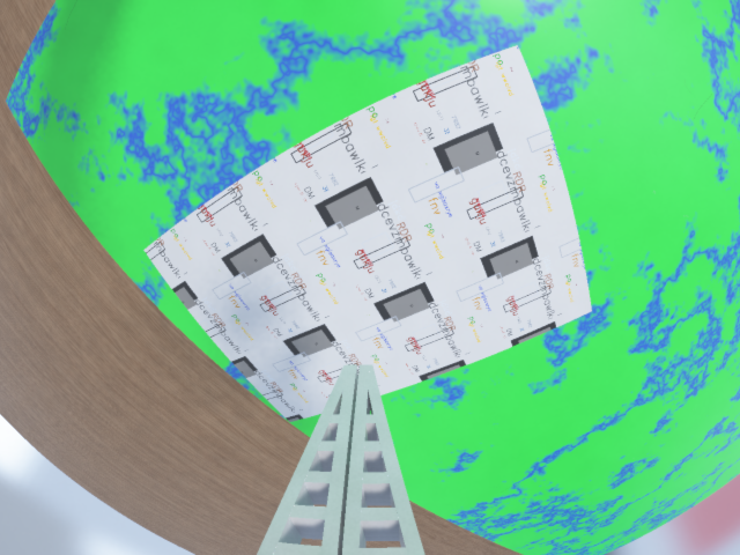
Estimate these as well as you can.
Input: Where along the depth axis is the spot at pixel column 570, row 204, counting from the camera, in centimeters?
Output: Approx. 20.9 centimeters.
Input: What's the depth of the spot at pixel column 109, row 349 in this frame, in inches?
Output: Approx. 52.6 inches.
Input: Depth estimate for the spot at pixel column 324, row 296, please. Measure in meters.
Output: Approx. 0.252 meters.
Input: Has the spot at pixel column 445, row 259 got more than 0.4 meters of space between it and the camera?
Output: No.
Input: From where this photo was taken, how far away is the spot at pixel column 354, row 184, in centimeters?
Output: Approx. 21.1 centimeters.
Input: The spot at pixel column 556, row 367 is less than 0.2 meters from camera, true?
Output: No.
